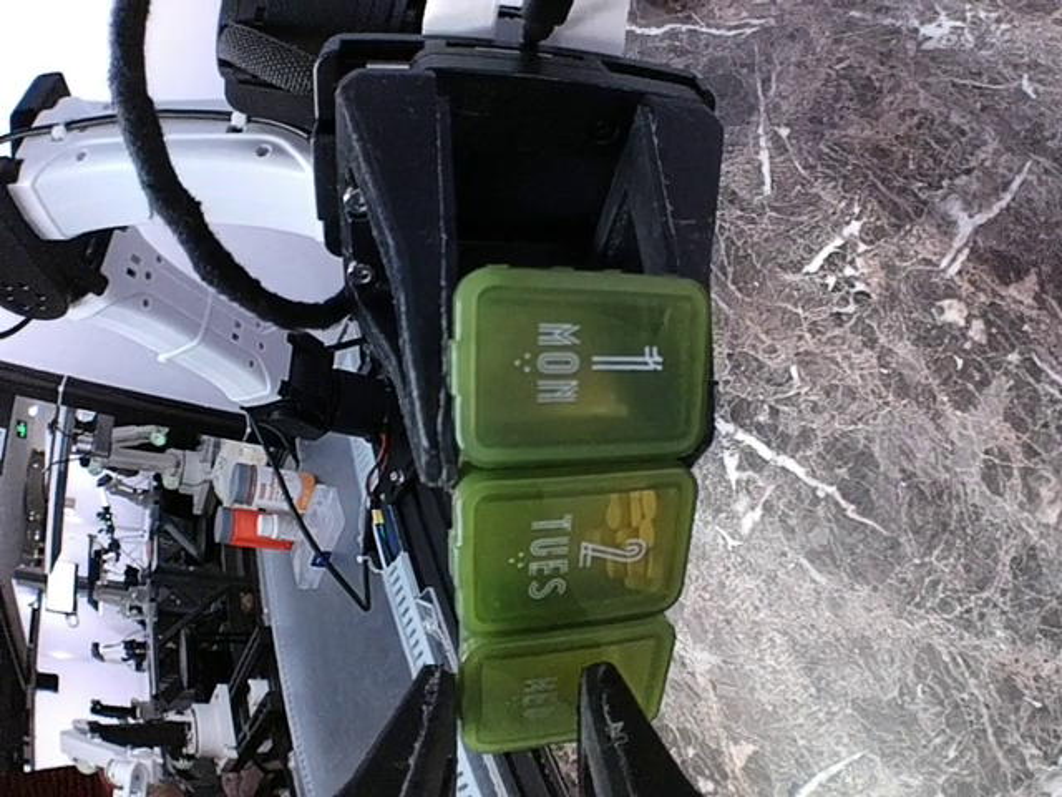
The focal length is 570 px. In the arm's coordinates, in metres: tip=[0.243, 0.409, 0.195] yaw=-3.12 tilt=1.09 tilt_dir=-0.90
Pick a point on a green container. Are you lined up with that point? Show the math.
Green container: pixel (566, 547)
Where the gripper would land if lowered straight down: (517, 688)
Error right in the picture ≈ 0.018 m
Error up in the picture ≈ 0.025 m
Picture right, in the arm's axes = (cos(yaw), sin(yaw)) = (cos(-3.12), sin(-3.12)) = (-1.000, -0.022)
Picture up, in the arm's axes = (-sin(yaw), cos(yaw)) = (0.022, -1.000)
Move = error right × picture right + error up × picture up = 0.018 × (-1.000, -0.022) + 0.025 × (0.022, -1.000) = (-0.017, -0.025) m
Goal = tip + move = (0.243, 0.409) + (-0.017, -0.025) = (0.226, 0.384) m
Length of the move = √((-0.017)² + (-0.025)²) = 0.030 m
Lined up (within 0.02 m)? 0.030 ≥ 0.02, so no
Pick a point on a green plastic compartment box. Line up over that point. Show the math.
Green plastic compartment box: pixel (581, 366)
Where the gripper would land if lowered straight down: (517, 688)
Error right in the picture ≈ 0.029 m
Error up in the picture ≈ 0.049 m
Picture right, in the arm's axes = (cos(yaw), sin(yaw)) = (cos(-3.12), sin(-3.12)) = (-1.000, -0.022)
Picture up, in the arm's axes = (-sin(yaw), cos(yaw)) = (0.022, -1.000)
Move = error right × picture right + error up × picture up = 0.029 × (-1.000, -0.022) + 0.049 × (0.022, -1.000) = (-0.028, -0.050) m
Goal = tip + move = (0.243, 0.409) + (-0.028, -0.050) = (0.215, 0.359) m
Length of the move = √((-0.028)² + (-0.050)²) = 0.057 m
Already lined up (within 0.02 m)? 0.057 ≥ 0.02, so no
